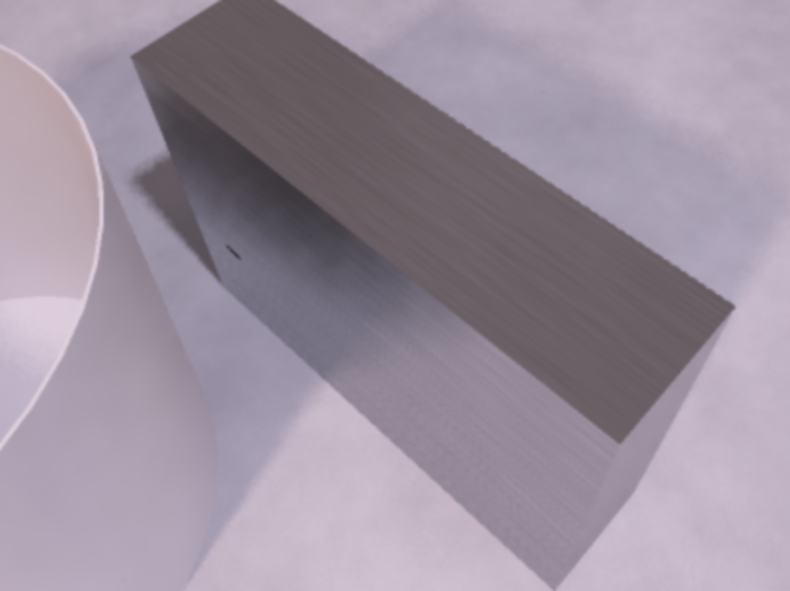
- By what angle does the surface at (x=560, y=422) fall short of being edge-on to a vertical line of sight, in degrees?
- About 0°
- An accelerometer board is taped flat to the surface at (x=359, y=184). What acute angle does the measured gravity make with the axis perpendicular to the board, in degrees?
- About 0°
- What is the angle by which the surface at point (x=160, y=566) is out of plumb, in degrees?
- About 2°
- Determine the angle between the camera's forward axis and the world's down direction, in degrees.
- About 31°
